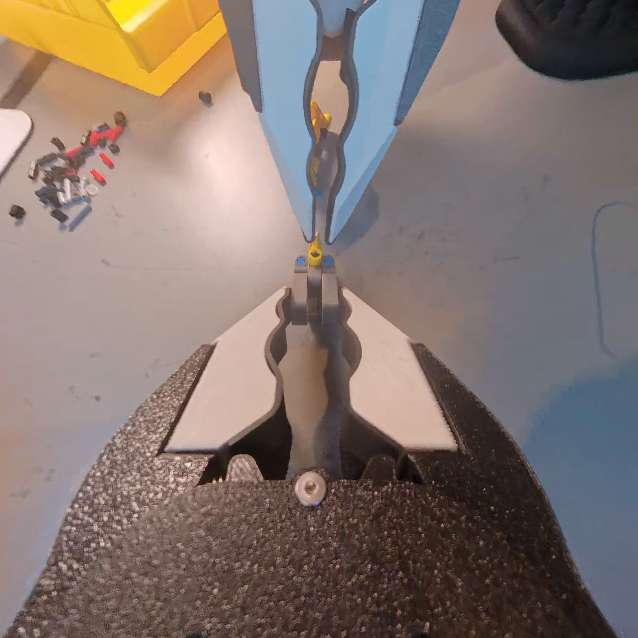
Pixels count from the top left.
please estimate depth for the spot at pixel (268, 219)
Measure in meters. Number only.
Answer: 0.195
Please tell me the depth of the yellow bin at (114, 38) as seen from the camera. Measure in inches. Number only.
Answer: 8.2
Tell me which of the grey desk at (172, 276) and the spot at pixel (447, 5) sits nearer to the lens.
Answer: spot at pixel (447, 5)
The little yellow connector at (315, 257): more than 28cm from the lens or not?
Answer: Nope
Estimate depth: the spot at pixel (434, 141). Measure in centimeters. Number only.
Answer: 20.2
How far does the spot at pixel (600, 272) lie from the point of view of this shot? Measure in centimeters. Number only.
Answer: 15.6
